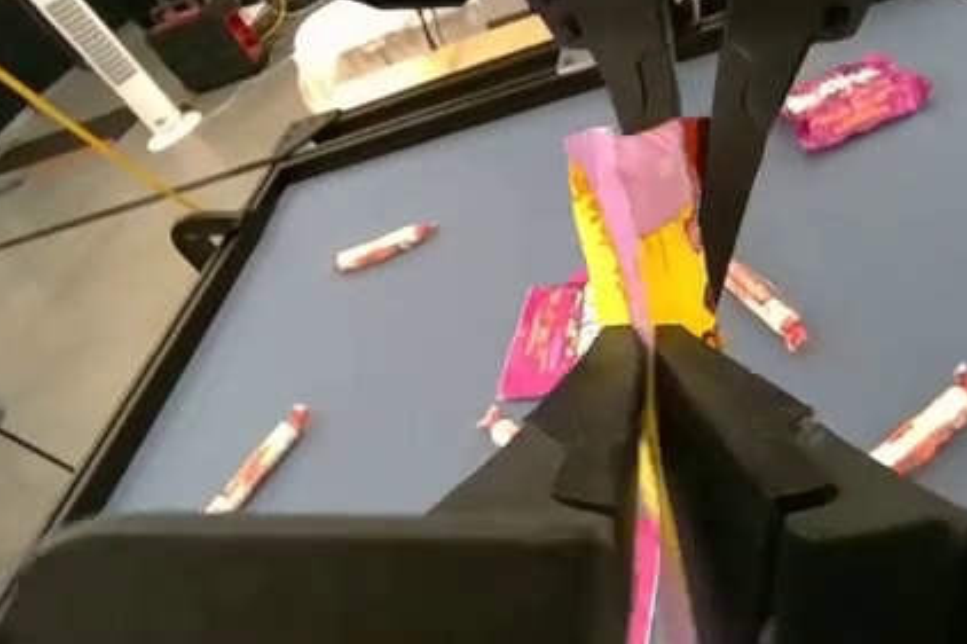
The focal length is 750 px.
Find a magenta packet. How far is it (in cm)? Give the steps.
Pixel: (867, 90)
Edge pixels: (794, 123), (912, 73)
Span in the image = √((912 - 794)² + (123 - 73)²) = 128 px
Physical span ≈ 7.6 cm
Depth = focal length × physical span / span in the image = 750 × 7.6 / 128 = 44.5 cm
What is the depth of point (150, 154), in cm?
371.7
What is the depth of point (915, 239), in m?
0.35
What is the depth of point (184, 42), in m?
3.80
